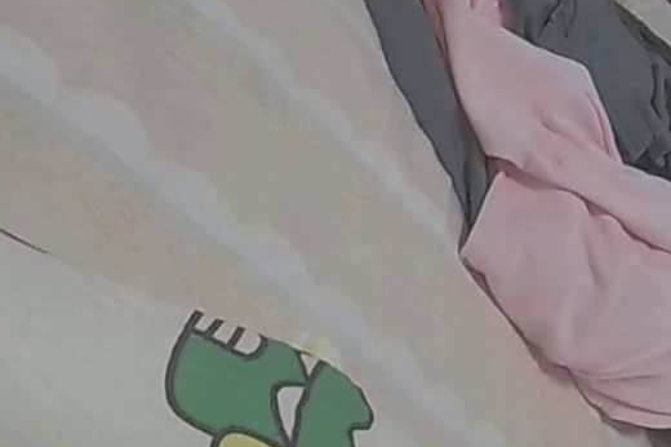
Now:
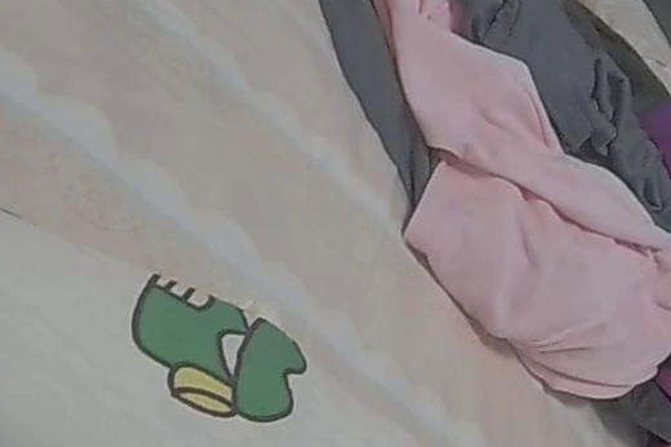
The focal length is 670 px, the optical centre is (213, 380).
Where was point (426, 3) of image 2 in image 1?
[477, 0]
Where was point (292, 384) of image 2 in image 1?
[357, 442]
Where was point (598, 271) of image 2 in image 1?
[666, 293]
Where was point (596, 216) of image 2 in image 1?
[664, 232]
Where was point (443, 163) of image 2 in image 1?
[501, 174]
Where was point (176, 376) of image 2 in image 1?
[220, 446]
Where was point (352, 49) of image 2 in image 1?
[401, 49]
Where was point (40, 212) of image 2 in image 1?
[61, 227]
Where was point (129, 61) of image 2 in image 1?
[164, 53]
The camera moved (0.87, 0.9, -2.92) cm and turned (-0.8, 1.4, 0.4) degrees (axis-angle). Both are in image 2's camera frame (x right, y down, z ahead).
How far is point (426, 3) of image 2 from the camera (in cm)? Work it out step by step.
Match in image 1: (477, 0)
Lens distortion: too large to triangulate
Estimated depth ~ 32.2 cm
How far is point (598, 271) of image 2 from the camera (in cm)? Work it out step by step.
Match in image 1: (666, 293)
Lens distortion: too large to triangulate
Estimated depth ~ 29.6 cm
